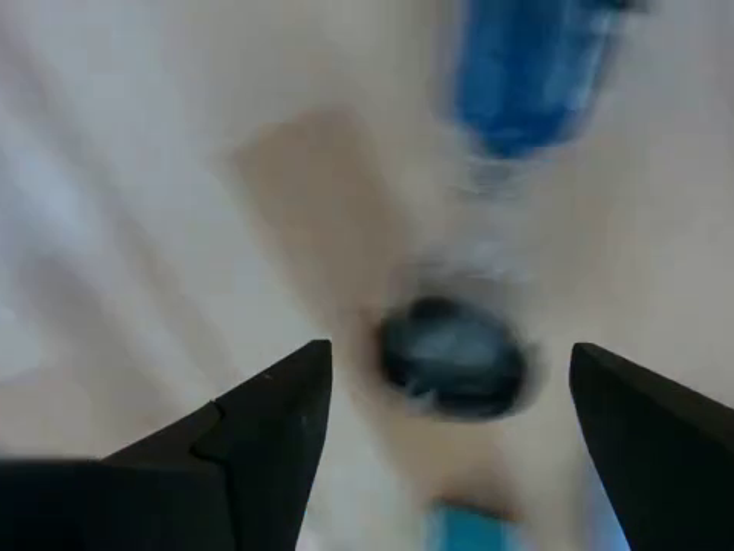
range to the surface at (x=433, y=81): 127 millimeters
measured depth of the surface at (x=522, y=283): 147 millimeters
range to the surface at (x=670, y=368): 152 millimeters
